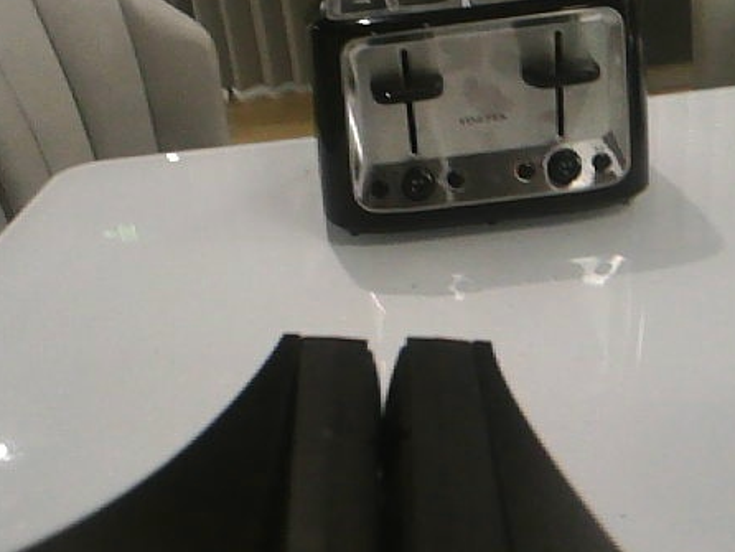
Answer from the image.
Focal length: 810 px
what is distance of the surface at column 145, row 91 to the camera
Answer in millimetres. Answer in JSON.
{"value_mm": 1588}
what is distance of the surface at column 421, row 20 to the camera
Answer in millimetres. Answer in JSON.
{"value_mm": 576}
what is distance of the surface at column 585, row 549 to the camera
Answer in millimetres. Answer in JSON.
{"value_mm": 78}
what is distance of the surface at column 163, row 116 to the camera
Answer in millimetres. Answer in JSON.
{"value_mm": 1607}
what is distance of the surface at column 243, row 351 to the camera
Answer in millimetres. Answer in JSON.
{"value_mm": 528}
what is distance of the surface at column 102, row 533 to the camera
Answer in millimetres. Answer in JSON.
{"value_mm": 73}
